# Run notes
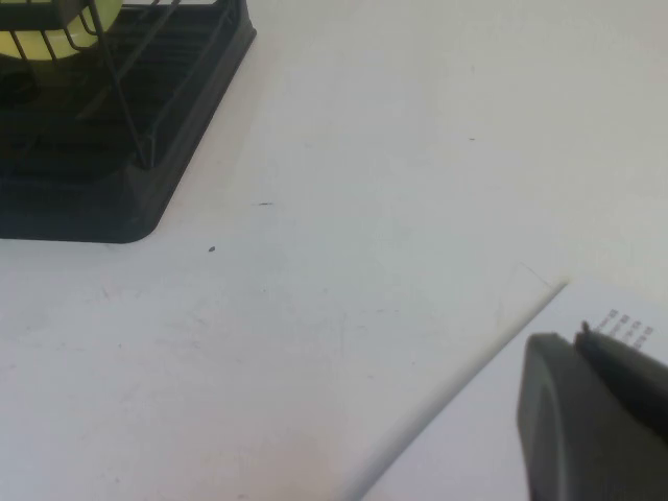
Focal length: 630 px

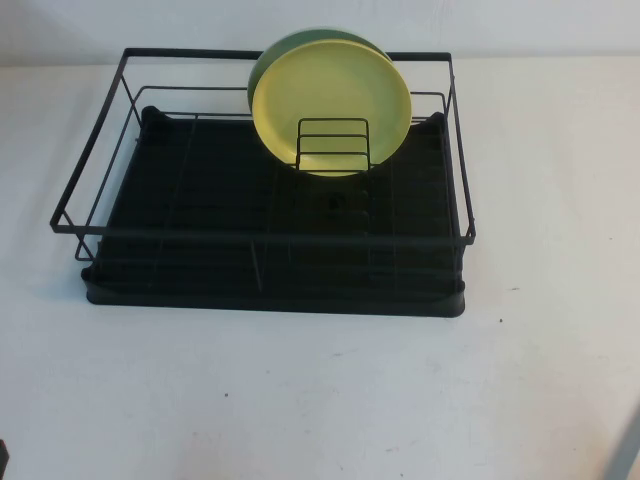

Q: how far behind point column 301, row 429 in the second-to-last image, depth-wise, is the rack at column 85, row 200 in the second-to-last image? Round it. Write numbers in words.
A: Three inches.
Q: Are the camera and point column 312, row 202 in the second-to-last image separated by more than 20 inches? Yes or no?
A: No.
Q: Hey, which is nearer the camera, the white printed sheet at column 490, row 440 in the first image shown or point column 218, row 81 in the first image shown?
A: The white printed sheet at column 490, row 440 in the first image shown.
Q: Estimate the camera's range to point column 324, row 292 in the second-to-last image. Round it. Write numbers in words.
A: Twelve inches.
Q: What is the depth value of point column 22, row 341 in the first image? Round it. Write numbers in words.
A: Twelve inches.
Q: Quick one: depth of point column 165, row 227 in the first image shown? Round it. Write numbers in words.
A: Fourteen inches.
